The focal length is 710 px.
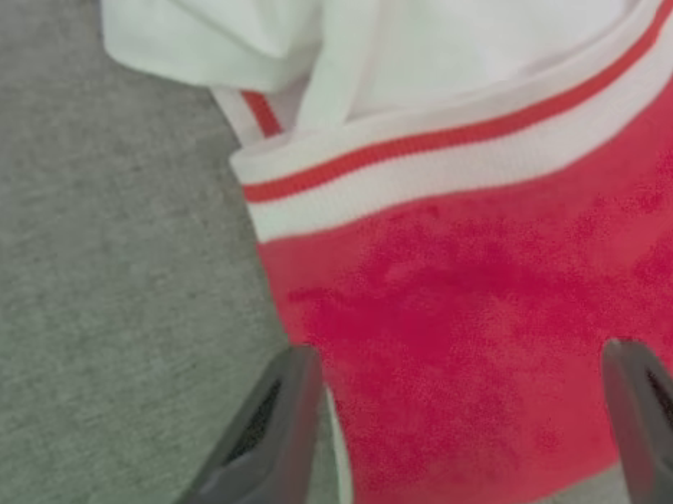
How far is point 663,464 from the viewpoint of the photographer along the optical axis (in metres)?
0.073

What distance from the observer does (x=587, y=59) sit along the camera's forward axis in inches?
4.82

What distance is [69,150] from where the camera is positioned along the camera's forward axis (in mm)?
142

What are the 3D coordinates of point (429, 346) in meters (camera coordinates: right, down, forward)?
(0.017, 0.018, 0.132)

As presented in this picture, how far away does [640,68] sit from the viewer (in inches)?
4.99

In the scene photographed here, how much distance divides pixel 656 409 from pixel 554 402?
0.055m

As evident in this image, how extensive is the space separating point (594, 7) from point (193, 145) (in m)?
0.081

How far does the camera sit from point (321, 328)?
132mm

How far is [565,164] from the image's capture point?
0.127 m

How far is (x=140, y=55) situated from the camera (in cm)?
14.2

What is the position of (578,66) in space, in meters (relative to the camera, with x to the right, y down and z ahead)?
(0.043, -0.034, 0.122)

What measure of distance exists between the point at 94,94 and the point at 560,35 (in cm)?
8.8

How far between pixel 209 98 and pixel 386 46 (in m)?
0.042

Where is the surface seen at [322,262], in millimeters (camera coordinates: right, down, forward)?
(-2, 2, 131)

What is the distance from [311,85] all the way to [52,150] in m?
0.052

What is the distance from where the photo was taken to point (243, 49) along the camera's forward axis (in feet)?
0.442

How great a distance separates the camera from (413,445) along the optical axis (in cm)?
12.9
